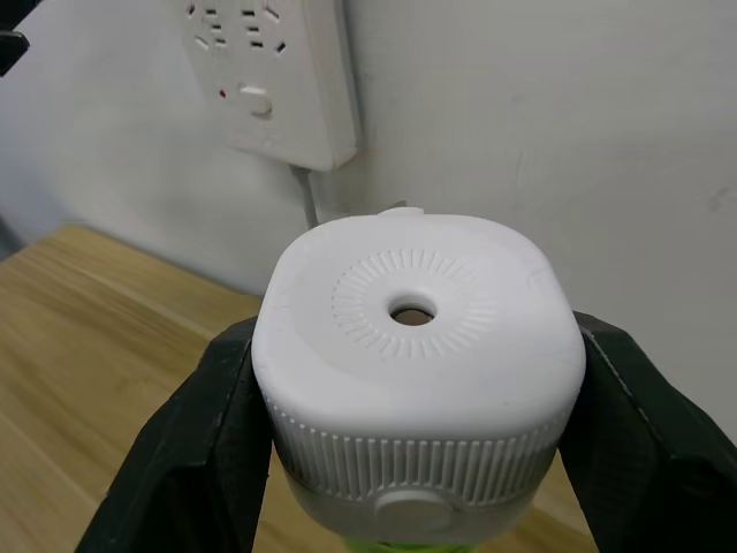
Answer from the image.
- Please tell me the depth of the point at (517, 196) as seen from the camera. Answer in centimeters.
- 20.7 centimeters.
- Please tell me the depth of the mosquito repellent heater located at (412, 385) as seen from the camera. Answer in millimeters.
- 66 millimeters.
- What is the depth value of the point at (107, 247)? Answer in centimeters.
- 52.2 centimeters.
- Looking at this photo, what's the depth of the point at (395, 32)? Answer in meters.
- 0.190 meters.
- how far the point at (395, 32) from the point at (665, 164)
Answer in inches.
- 4.7 inches.
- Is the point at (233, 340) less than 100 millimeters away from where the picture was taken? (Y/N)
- Y.
